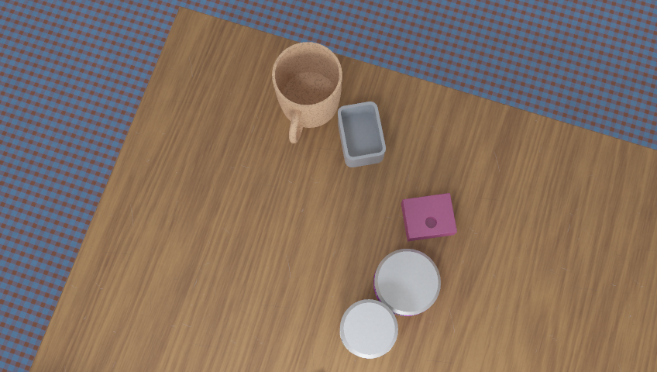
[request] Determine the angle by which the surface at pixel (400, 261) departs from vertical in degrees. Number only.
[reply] 90
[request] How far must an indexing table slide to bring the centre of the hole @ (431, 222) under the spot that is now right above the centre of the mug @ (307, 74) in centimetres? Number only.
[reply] 24.2
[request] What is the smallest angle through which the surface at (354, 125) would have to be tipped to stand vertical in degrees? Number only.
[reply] 90
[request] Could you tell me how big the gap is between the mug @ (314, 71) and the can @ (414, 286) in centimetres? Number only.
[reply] 19.1
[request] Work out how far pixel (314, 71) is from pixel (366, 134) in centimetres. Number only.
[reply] 11.6
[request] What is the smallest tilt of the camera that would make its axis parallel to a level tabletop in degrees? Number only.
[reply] 77
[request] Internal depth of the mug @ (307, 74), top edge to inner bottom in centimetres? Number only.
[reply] 8.4
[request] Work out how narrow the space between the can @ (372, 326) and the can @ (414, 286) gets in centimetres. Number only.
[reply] 0.6
